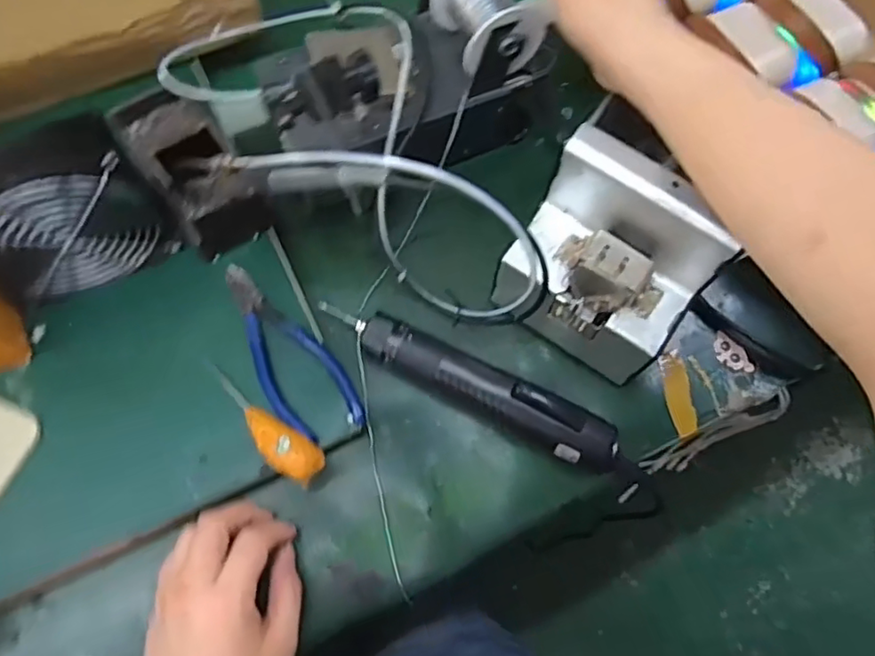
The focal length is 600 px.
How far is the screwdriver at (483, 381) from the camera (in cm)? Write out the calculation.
Edge pixels: (318, 306), (639, 467)
Real span parallel to the image plane: about 26.7 cm
Span in the image = sqrt((639 - 318)^2 + (467 - 306)^2) = 359 px
Distance = focal length * real span / span in the image = 600 * 26.7 / 359 = 44.6 cm
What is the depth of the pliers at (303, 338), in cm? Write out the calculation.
Edge pixels: (230, 263), (319, 442)
Real span parallel to the image plane: about 14.8 cm
Span in the image = sqrt((319 - 230)^2 + (442 - 263)^2) = 200 px
Distance = focal length * real span / span in the image = 600 * 14.8 / 200 = 44.4 cm
